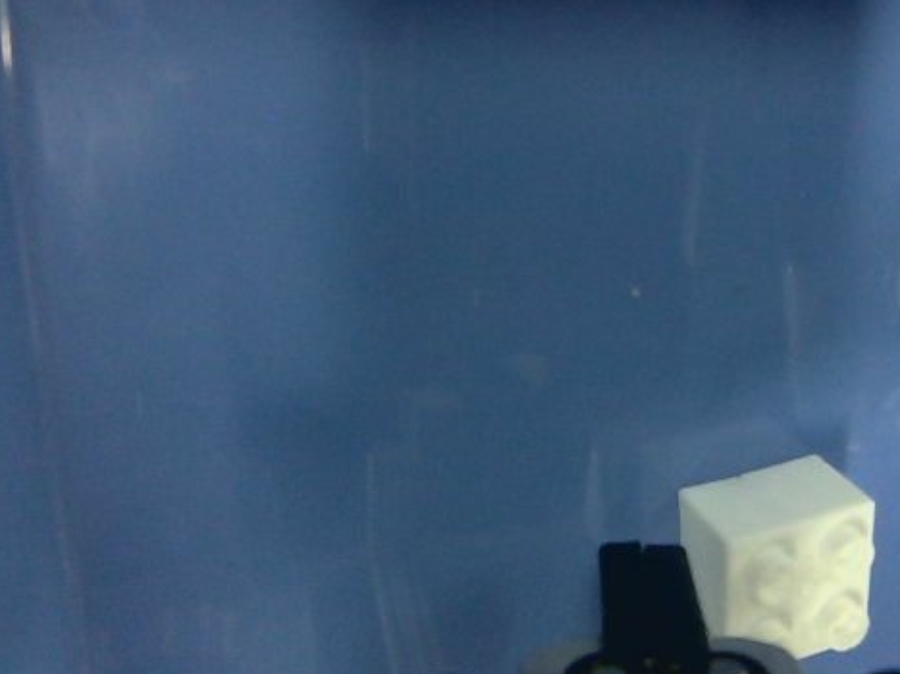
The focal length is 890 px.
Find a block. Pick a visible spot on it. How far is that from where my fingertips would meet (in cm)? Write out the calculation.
Where the fingertips would meet: pixel (641, 601), depth ≈ 16.0 cm
Block: pixel (779, 538), depth ≈ 16.2 cm
Ahead = object depth - fingertip depth = 16.2 - 16.0 = 0.2 cm
Right of the fingertips ≈ 2.5 cm
Down from the fingertips ≈ -1.1 cm
Straight-line distance = √(ahead² + right² + down²) = √(0.2² + 2.5² + (-1.1)²) = 2.7 cm
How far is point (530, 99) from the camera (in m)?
0.144
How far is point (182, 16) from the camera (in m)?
0.123
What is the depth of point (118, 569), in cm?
14.3
